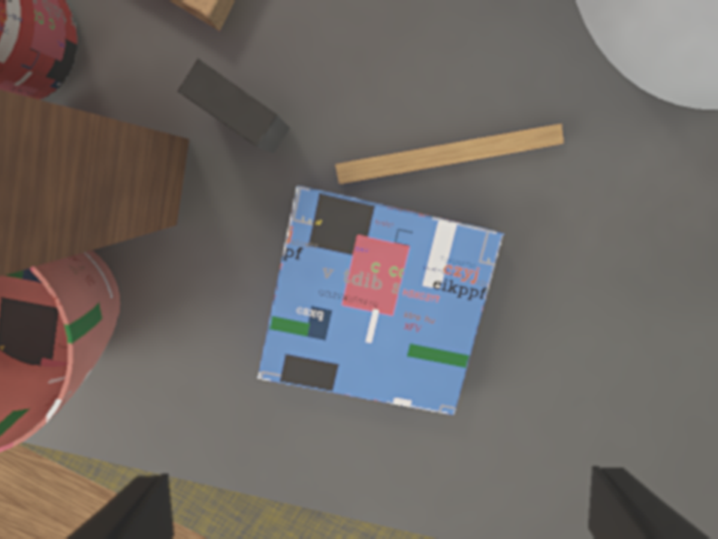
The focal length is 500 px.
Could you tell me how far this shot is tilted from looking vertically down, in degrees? 10
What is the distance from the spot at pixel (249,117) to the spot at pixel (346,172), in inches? 3
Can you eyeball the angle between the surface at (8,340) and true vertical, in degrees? 90
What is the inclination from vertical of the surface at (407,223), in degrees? 90
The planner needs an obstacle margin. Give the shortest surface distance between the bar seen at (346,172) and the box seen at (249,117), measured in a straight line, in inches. 1
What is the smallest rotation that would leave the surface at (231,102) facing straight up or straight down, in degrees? 0
